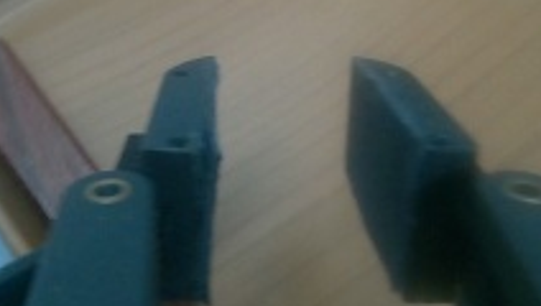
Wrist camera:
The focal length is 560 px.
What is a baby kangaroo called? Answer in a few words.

It's called a joey.

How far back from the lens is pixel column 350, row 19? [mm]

Approximately 161 mm

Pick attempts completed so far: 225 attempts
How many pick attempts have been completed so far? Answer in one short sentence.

225 attempts have been completed so far.

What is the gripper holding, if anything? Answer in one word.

Nothing

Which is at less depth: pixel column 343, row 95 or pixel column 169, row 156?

Pixel column 169, row 156

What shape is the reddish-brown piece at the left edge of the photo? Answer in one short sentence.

It is a long, straight strip.

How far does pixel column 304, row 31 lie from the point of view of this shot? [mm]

Approximately 155 mm

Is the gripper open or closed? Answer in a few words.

The gripper is open.

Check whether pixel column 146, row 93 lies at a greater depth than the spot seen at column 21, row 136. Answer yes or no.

Yes

